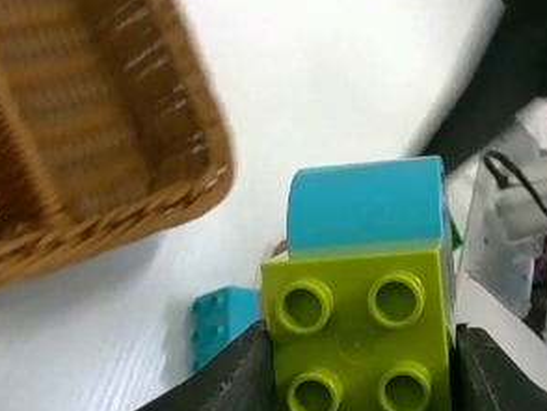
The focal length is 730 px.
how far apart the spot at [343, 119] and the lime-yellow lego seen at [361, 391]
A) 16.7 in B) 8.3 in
A
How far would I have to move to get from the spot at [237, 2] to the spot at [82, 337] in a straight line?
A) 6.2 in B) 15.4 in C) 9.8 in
C
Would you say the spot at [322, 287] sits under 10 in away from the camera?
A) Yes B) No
A
